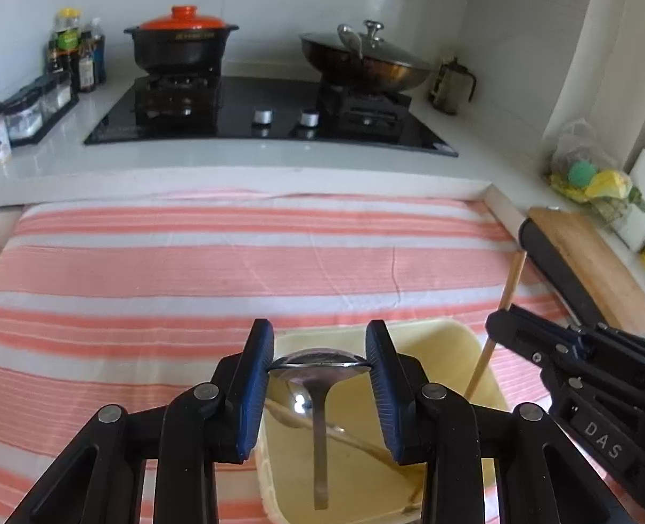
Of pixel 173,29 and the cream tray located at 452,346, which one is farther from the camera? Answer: Pixel 173,29.
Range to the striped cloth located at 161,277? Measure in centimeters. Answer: 35.4cm.
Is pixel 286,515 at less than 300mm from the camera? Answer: Yep.
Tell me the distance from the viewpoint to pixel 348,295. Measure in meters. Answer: 0.396m.
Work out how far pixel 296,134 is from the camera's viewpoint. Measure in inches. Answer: 22.1in.
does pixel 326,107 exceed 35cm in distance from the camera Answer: Yep.
